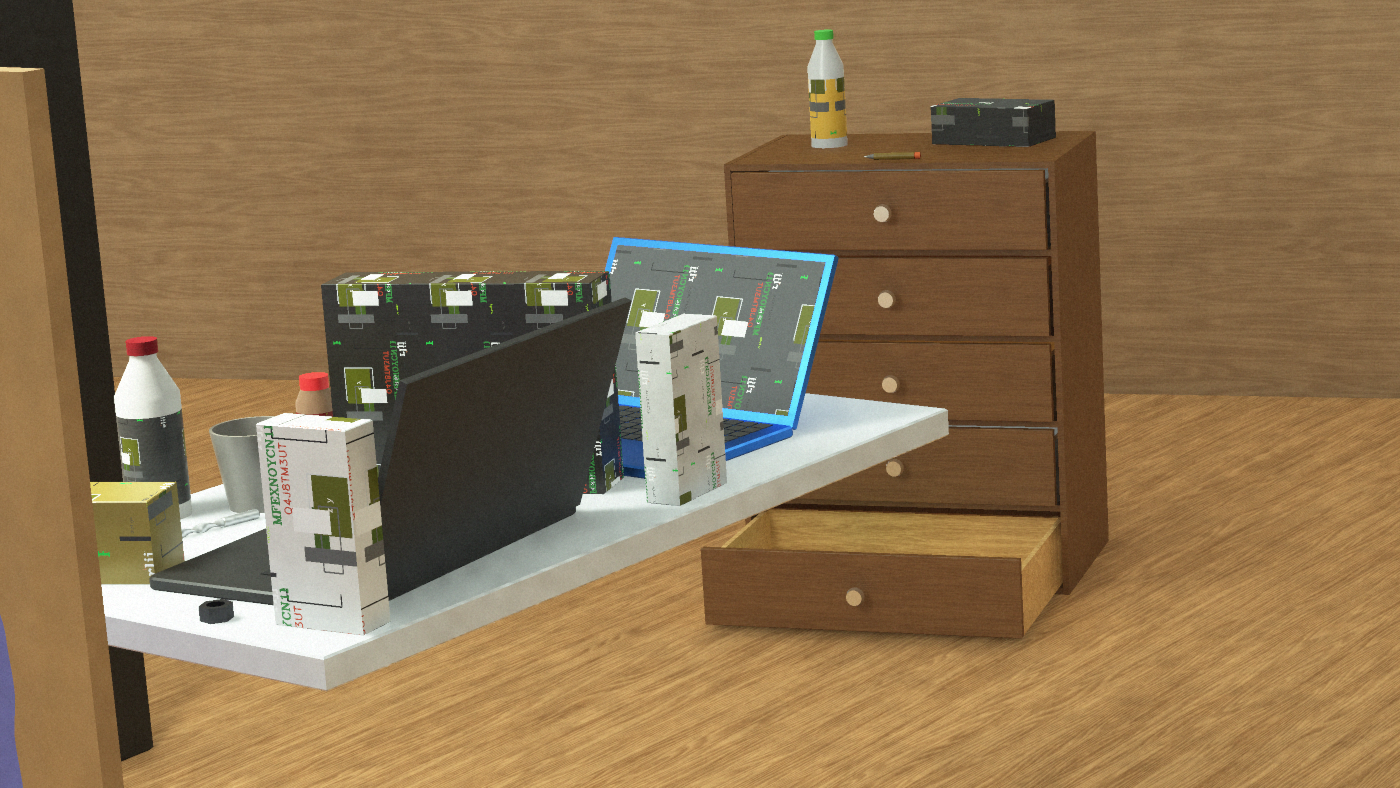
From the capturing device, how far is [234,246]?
254.19 inches

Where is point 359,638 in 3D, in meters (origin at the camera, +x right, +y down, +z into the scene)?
(-0.283, 0.203, 2.477)

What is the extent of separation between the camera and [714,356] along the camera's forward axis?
2861mm

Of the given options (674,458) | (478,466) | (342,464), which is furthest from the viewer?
(674,458)

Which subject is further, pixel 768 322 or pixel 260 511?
pixel 768 322

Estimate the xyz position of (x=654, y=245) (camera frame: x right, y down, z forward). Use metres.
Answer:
(-0.049, -0.162, 3.239)

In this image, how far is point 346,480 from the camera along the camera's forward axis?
8.054 ft

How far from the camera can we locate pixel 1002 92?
19.094 ft

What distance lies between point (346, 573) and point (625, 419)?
698 mm

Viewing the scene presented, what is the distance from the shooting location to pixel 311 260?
6.403 m

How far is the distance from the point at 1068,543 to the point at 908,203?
581 millimetres

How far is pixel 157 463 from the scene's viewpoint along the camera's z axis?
286.9cm

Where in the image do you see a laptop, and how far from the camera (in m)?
[464, 459], 2.591 m

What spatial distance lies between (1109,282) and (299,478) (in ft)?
11.673

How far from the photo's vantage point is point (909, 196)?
4.528 m

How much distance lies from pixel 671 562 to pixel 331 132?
1.787 meters

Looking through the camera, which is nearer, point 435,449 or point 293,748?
point 435,449

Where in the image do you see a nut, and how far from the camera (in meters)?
(216, 611), 2.542 meters

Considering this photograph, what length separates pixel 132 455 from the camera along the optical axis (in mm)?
2870
